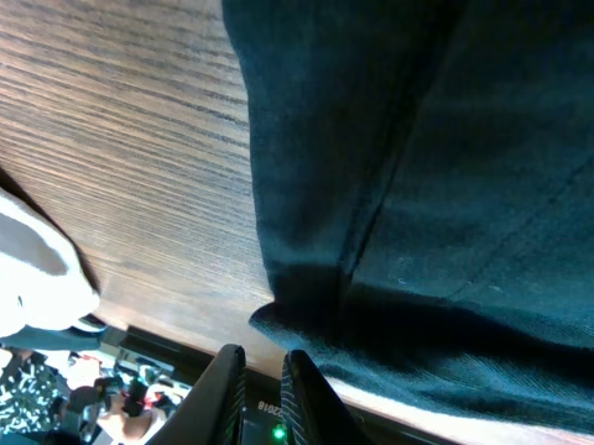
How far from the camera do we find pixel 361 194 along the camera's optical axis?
7.2 cm

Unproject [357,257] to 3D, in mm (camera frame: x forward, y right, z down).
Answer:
(90, 13, 8)

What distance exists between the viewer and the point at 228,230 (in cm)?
10.4

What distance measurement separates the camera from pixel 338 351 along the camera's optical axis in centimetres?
12.0

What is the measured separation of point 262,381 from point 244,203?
0.28 metres

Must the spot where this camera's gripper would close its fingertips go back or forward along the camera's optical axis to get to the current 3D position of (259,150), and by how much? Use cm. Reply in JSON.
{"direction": "back", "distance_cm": 2.4}

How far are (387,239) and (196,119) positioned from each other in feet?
0.14

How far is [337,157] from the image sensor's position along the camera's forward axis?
0.218 ft

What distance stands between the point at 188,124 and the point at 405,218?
4.2cm

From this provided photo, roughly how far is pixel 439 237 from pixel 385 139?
25mm

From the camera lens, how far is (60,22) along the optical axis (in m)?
0.06

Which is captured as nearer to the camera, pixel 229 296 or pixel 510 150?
pixel 510 150

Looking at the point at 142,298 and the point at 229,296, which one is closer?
the point at 229,296

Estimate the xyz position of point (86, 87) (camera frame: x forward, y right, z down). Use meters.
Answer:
(0.069, -0.038, -0.024)

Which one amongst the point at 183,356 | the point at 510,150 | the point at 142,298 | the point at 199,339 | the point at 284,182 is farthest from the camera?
the point at 183,356

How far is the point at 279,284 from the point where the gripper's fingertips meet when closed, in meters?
0.03

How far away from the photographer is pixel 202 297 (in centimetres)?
17.5

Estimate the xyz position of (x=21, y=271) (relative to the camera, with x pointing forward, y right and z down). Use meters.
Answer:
(0.148, -0.107, 0.019)

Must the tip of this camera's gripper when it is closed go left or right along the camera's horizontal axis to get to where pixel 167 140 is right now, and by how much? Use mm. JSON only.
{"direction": "left", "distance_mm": 17}

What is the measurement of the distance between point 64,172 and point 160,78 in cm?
5.9

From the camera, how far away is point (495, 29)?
42 mm

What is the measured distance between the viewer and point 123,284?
0.672ft

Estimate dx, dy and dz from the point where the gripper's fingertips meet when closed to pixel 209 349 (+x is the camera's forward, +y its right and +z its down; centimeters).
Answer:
(21.6, -6.0, 6.5)

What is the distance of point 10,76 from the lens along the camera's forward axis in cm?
7.2

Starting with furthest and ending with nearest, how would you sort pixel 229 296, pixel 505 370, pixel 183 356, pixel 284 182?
1. pixel 183 356
2. pixel 229 296
3. pixel 505 370
4. pixel 284 182

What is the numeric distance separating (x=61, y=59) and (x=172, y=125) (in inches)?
0.82

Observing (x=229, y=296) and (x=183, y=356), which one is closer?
(x=229, y=296)
